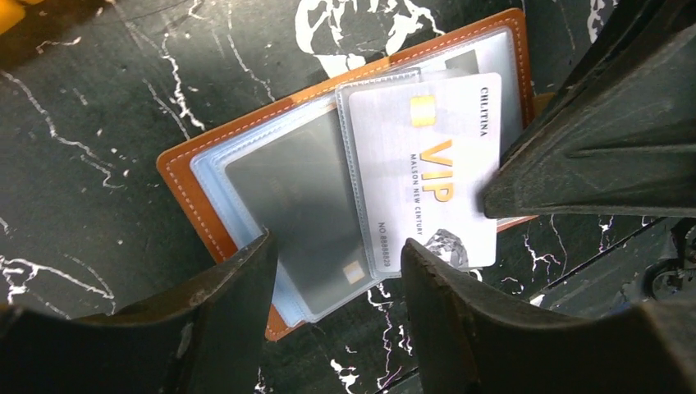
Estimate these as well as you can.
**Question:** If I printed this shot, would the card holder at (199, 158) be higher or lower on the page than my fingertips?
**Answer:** The card holder at (199, 158) is higher in the shot.

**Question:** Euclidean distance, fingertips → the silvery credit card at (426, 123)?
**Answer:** Estimated at 6.0 cm.

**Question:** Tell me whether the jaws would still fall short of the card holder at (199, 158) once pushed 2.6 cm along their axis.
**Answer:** No

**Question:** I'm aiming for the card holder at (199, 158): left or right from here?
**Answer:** Going by the photo, left.

